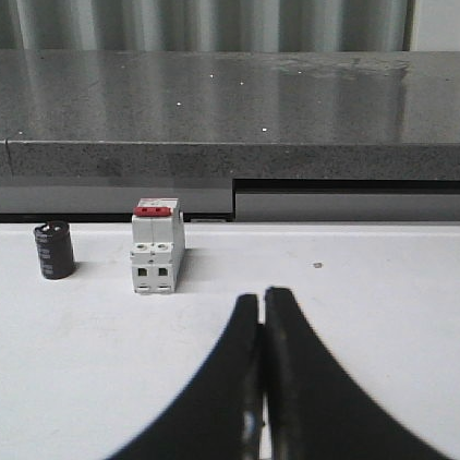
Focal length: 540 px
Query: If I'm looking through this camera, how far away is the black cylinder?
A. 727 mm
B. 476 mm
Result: B.
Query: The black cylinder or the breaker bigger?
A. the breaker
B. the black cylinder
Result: A.
